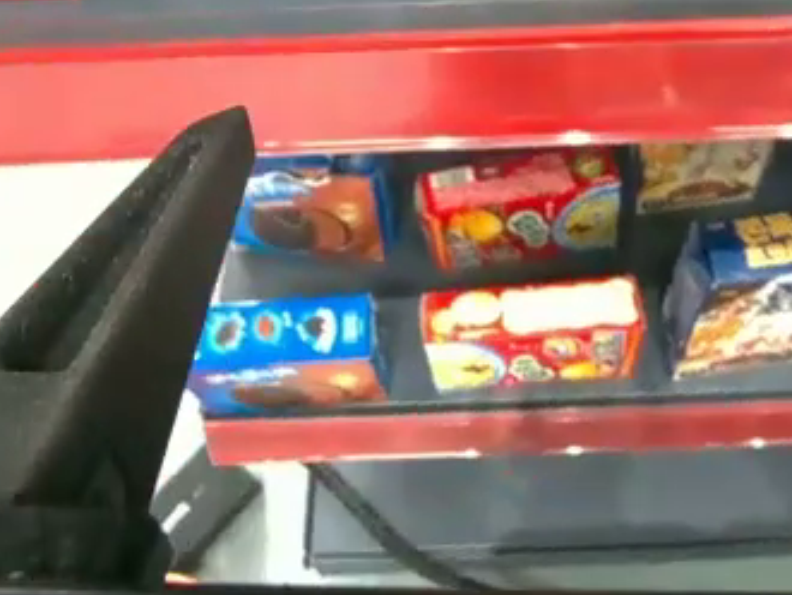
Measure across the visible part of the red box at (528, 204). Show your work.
Real span ≈ 14.2 cm
Opposite edges: (423, 218), (618, 193)
Span in pixels = sqrt((618 - 423)^2 + (218 - 193)^2) = 197 px
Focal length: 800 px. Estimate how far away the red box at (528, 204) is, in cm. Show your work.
Depth = focal length * real span / span in pixels = 800 * 14.2 / 197 = 57.7 cm
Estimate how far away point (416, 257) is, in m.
0.618
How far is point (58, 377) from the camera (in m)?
0.075
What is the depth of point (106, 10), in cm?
24.5
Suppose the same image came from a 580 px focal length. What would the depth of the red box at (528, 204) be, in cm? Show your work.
Depth = focal length * real span / span in pixels = 580 * 14.2 / 197 = 41.8 cm
